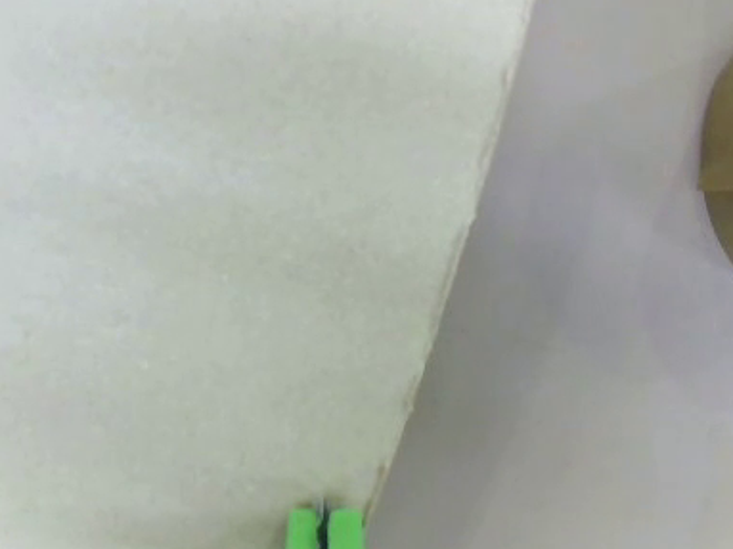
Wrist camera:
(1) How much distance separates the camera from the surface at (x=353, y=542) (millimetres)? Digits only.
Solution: 123
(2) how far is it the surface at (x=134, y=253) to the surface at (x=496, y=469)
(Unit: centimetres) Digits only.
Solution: 18
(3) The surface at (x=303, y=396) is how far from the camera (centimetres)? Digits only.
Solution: 13
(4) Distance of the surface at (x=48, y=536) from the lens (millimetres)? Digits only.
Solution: 130
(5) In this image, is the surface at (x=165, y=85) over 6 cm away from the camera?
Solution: Yes
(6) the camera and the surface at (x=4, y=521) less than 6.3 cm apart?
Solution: No
